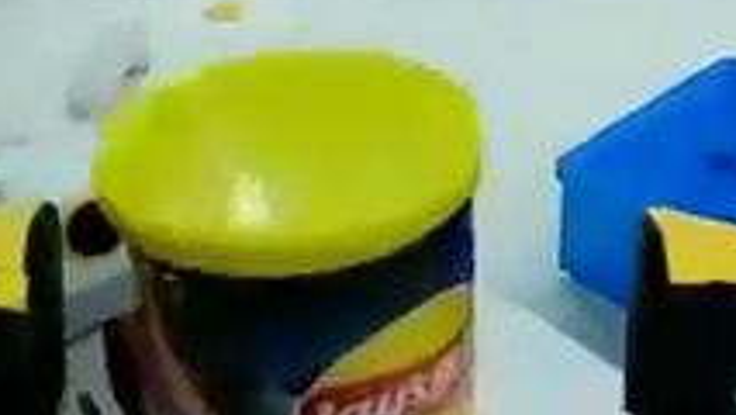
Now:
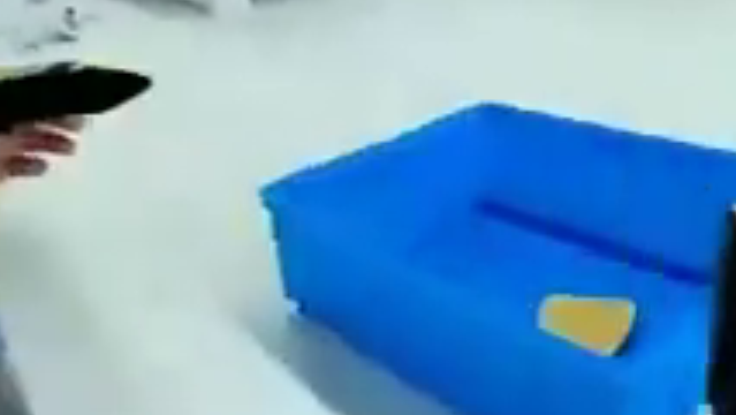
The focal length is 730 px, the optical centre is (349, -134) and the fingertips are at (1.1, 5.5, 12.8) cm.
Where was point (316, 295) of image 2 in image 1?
[587, 262]
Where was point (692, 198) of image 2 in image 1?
out of view
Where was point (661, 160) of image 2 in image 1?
out of view
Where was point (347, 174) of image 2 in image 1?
[628, 138]
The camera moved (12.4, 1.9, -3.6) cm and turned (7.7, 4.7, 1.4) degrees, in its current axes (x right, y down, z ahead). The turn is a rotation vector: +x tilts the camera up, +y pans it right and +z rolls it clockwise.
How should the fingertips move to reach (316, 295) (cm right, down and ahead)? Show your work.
Same point in image 1: (587, 262)
Lens distortion: too large to triangulate
Estimated depth ≈ 31.4 cm
Right of the camera ≈ -1.7 cm
Down from the camera ≈ 21.1 cm
Offset = (right, down, depth) - fingertips = (-1.7, 21.1, 31.4) - (1.1, 5.5, 12.8) = (-2.8, 15.6, 18.6) cm
Between the fingers? no
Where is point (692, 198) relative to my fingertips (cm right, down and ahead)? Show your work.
Same point in image 1: out of view, so can't triangulate
Estimated depth ≈ 31.0 cm
Right of the camera ≈ 17.3 cm
Down from the camera ≈ 16.7 cm
Offset = (right, down, depth) - fingertips = (17.3, 16.7, 31.0) - (1.1, 5.5, 12.8) = (16.2, 11.2, 18.2) cm
Between the fingers? no
